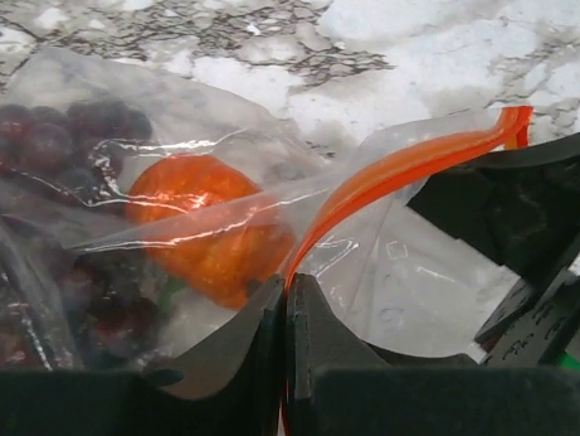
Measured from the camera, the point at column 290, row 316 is 115 millimetres away.
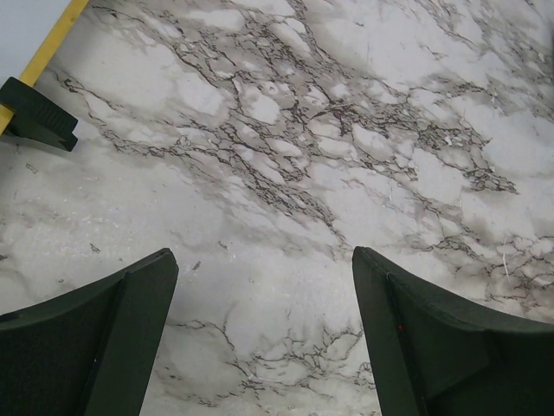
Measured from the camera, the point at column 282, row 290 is 216 millimetres away.
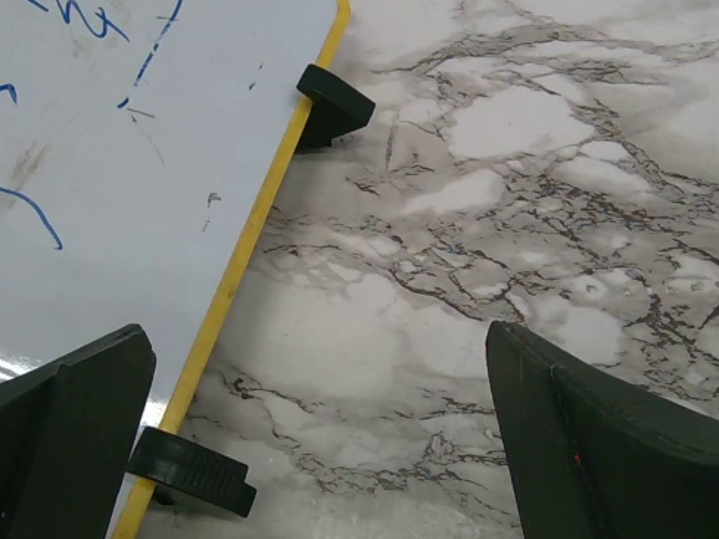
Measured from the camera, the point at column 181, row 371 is 176 millimetres away.
